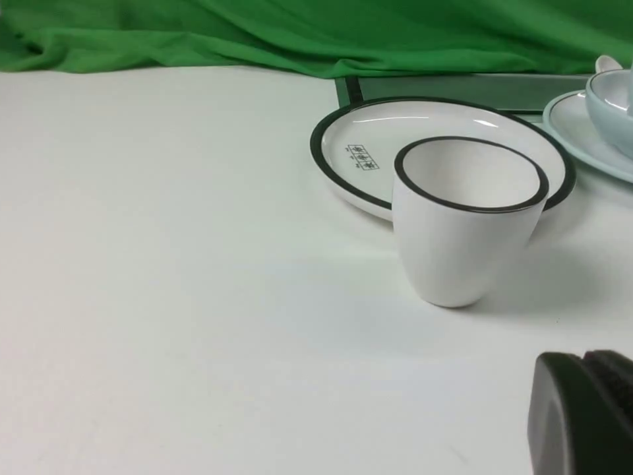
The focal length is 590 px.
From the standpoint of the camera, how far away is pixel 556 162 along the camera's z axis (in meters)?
0.42

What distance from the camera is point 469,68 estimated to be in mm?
602

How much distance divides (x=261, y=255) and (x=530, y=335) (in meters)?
0.16

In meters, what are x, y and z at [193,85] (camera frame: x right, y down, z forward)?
(-0.112, -0.139, 0.555)

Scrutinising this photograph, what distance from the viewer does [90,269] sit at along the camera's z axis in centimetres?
33.9

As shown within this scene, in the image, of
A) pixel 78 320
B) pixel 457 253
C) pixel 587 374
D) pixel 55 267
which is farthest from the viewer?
pixel 55 267

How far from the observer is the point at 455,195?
1.089ft

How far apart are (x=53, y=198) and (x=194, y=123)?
13.8cm

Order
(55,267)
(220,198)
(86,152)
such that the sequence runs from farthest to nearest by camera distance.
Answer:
(86,152), (220,198), (55,267)

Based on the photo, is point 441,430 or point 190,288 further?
point 190,288

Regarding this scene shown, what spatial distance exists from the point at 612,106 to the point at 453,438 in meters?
0.31

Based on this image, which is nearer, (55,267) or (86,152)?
(55,267)

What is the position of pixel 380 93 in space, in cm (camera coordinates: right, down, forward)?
(6.0, -13.5, 55.8)

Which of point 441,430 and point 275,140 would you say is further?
point 275,140

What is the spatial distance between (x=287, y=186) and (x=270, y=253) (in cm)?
7.9

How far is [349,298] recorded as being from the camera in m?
0.33

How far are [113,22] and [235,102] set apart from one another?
159 mm

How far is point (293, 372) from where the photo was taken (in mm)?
282

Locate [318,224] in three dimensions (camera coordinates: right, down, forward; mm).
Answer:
(1, -8, 382)

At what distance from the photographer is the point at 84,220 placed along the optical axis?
0.38m

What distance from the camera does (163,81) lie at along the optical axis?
560 millimetres

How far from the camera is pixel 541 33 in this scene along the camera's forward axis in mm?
599

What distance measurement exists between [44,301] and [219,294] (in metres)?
0.09
